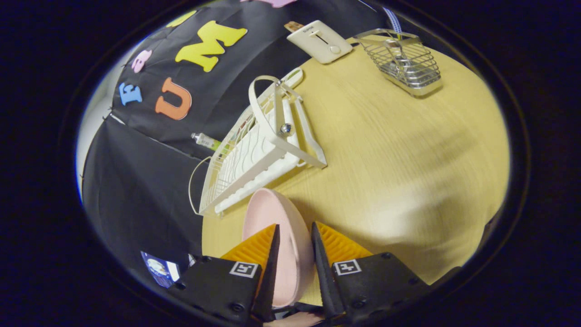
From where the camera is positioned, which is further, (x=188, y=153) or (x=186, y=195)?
(x=188, y=153)

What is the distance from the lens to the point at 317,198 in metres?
0.181

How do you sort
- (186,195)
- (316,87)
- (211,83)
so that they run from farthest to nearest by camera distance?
(186,195) > (211,83) > (316,87)

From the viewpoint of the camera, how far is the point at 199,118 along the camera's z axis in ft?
2.424

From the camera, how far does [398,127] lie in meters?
0.134

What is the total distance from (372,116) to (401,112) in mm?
44

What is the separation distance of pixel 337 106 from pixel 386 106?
9.5cm

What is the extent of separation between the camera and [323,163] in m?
0.189

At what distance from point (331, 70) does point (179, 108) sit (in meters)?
0.901

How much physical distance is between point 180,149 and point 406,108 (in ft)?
4.388

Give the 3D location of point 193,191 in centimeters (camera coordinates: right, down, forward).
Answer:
(-74.4, 20.2, 86.9)

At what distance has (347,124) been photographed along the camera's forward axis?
0.197 m

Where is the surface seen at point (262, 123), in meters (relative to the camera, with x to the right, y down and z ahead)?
(-0.033, -0.051, 0.140)

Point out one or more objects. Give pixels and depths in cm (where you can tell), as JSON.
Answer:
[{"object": "white dish rack", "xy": [254, 154]}, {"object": "pink plate", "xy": [264, 210]}, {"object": "counter", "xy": [400, 150], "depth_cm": 12.5}, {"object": "wire basket", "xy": [404, 63]}]

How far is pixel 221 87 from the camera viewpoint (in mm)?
597

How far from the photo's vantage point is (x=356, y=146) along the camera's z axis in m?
0.171

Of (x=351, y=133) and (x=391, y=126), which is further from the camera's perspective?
(x=351, y=133)

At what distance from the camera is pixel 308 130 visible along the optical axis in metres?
0.226
